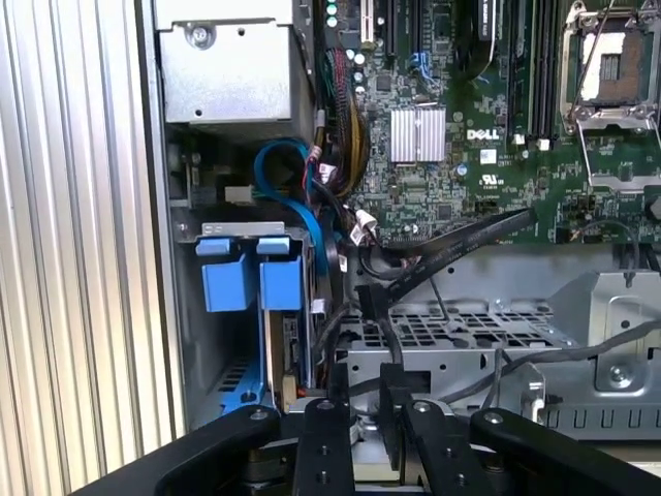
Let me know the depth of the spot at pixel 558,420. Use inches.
Roughly 11.2 inches
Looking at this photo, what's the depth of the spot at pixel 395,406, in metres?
Roughly 0.119 metres
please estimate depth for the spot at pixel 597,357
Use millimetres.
Roughly 280 millimetres
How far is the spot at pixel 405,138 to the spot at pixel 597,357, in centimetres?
Roughly 21.2 centimetres
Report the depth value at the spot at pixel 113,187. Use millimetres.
Roughly 370 millimetres
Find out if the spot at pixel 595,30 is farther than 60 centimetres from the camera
No
